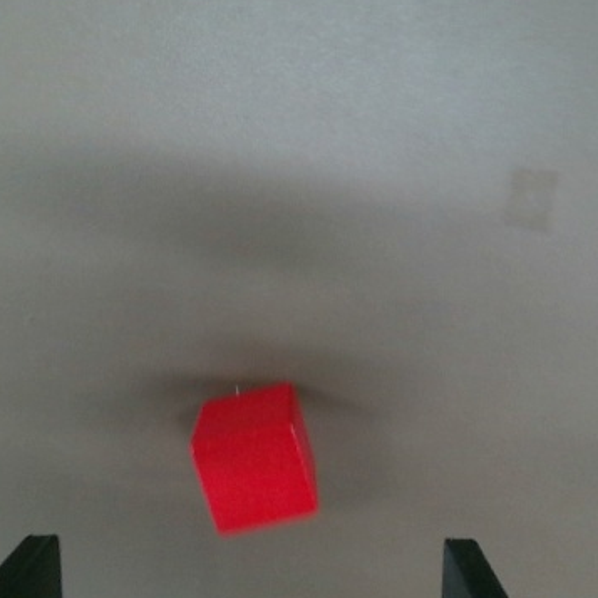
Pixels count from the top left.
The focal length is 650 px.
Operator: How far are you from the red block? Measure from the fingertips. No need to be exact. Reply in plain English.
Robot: The red block is 0.13 meters away.
